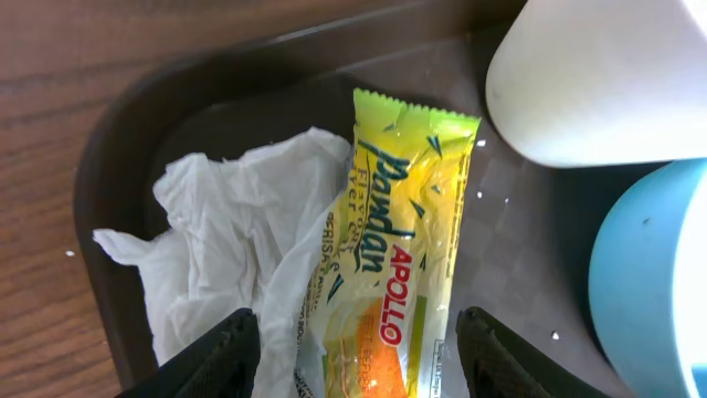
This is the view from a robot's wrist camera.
The fingertips would come level with the snack wrapper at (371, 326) after a forward move of 0.6 cm.
Lining my fingers up with the snack wrapper takes a sideways move of 0.6 cm right.
